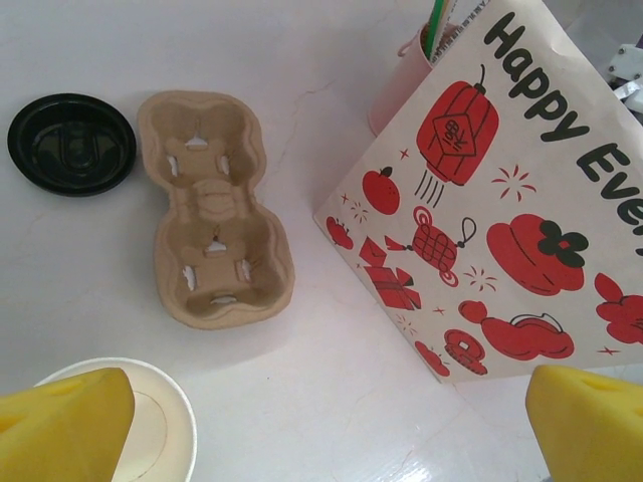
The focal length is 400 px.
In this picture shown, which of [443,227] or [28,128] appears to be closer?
[443,227]

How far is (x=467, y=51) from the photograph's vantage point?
0.694 ft

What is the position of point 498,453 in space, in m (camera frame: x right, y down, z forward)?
(0.171, 0.206, 0.377)

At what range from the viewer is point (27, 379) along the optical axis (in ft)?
0.890

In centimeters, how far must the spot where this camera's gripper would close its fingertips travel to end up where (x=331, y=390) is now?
26.7

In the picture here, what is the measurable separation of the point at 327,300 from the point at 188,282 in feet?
0.415

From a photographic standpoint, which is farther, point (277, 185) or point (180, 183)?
point (277, 185)

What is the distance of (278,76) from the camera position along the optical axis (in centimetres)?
45.4

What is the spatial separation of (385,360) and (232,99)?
0.926 ft

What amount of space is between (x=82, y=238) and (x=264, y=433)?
0.702ft

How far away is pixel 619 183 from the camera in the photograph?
18.3cm

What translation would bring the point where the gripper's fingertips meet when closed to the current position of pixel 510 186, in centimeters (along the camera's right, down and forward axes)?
(10.7, -6.6, 13.2)

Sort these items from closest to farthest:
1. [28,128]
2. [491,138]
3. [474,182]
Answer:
[491,138] → [474,182] → [28,128]

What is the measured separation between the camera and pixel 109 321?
0.302 metres

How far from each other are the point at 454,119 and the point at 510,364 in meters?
0.195

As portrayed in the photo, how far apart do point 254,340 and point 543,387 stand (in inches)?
10.82

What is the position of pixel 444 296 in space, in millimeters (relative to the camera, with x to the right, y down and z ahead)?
(98, 45, 315)

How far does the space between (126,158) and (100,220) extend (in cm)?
5.6

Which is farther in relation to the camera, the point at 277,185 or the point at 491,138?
the point at 277,185

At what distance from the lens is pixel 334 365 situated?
0.352m

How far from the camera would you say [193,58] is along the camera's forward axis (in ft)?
1.380

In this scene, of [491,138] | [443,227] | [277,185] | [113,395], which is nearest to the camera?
[113,395]

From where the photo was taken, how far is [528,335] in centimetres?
27.5

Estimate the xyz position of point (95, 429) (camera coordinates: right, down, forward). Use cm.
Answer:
(-4.7, 3.9, 8.1)

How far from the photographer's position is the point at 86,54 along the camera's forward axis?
378 mm

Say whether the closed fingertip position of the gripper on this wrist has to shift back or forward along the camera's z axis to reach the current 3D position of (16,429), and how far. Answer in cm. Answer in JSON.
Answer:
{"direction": "back", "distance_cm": 2.8}

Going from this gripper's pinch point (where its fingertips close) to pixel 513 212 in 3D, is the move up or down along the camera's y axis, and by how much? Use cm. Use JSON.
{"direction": "up", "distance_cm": 5.1}
